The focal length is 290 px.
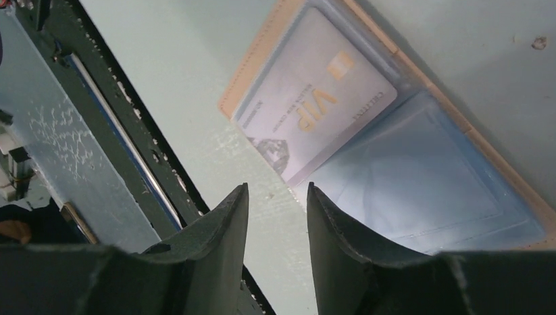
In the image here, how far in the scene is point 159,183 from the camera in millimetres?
309

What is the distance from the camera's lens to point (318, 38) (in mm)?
133

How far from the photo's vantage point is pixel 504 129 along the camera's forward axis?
11.2 cm

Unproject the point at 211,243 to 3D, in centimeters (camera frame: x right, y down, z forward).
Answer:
(-1.8, 2.3, 7.8)

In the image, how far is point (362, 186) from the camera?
0.16 metres

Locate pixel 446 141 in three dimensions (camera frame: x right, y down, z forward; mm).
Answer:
(73, -7, 124)

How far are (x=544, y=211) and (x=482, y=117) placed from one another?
1.74 inches

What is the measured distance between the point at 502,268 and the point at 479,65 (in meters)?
0.10

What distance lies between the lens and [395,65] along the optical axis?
0.12 meters

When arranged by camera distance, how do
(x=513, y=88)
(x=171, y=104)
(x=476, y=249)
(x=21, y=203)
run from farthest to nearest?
1. (x=21, y=203)
2. (x=171, y=104)
3. (x=476, y=249)
4. (x=513, y=88)

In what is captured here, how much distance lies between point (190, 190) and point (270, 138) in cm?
14.0

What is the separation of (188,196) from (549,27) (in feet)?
0.88

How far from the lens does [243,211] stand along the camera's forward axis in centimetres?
12.5

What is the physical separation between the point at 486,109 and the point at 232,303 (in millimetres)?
120

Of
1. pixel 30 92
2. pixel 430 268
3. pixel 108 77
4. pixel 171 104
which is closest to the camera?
pixel 430 268

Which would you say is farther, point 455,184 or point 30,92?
point 30,92

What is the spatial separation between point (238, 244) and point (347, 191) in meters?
0.08

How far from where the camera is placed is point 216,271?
0.07 metres

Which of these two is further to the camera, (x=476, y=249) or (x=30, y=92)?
(x=30, y=92)

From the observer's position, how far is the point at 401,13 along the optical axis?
11.6 cm

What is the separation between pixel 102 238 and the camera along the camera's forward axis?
21.32 inches

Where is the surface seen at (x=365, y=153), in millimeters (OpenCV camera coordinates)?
(45, -2, 149)

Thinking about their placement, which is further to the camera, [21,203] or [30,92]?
[21,203]
